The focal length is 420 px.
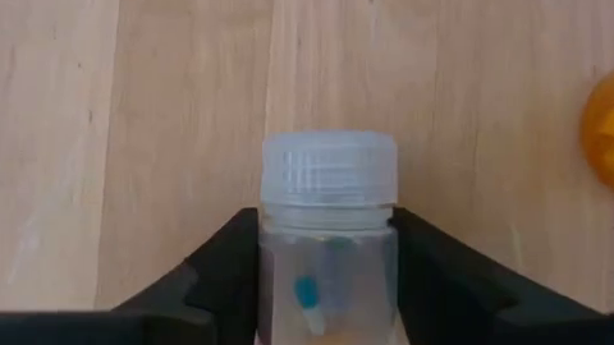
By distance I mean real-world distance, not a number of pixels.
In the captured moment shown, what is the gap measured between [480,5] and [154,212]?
106 millimetres

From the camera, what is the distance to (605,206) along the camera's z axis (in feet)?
0.35

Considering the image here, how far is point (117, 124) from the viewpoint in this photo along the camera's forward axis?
11.6 cm

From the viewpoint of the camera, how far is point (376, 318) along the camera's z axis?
0.10 m

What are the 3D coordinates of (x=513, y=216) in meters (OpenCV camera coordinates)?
(0.053, 0.011, 0.109)

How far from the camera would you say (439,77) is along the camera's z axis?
4.38 inches

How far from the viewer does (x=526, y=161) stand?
10.9cm

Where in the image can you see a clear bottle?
[329,252]

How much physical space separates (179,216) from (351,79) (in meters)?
0.06

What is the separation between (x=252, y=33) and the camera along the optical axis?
0.377 ft

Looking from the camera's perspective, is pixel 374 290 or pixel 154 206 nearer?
pixel 374 290

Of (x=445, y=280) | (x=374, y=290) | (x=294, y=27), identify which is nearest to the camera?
(x=445, y=280)

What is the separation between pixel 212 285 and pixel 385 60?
3.00 inches

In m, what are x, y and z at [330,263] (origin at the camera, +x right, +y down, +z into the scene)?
(0.005, 0.020, 0.090)

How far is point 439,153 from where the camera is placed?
4.36 inches

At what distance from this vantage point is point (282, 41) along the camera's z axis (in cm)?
11.4

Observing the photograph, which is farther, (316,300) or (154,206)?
(154,206)

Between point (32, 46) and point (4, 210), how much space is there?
0.05 meters
